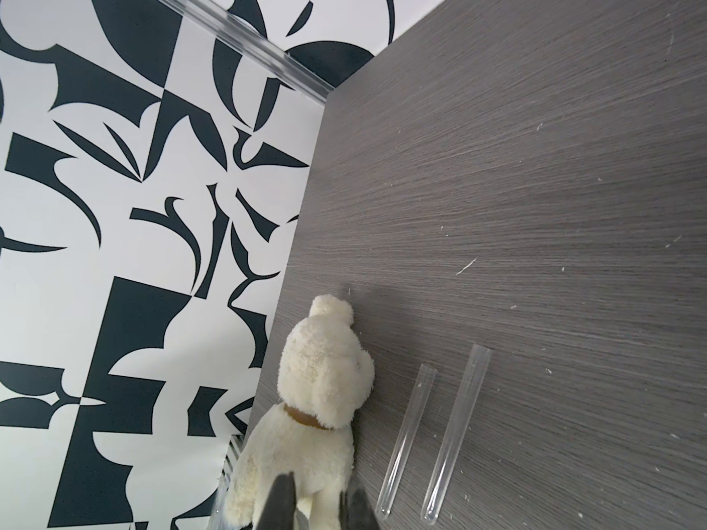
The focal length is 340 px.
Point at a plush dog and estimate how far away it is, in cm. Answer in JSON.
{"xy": [299, 440], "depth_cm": 35.1}
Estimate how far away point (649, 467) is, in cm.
18.9
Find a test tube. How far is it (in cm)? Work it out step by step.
Pixel: (480, 356)
Endpoints: (425, 522), (483, 346)
Apparent size = √((483 − 425)² + (522 − 346)²) = 185 px
True size ≈ 15.4 cm
Depth = focal length × true size / apparent size = 340 × 15.4 / 185 = 28.3 cm
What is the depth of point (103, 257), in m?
0.581
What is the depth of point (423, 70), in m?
0.458
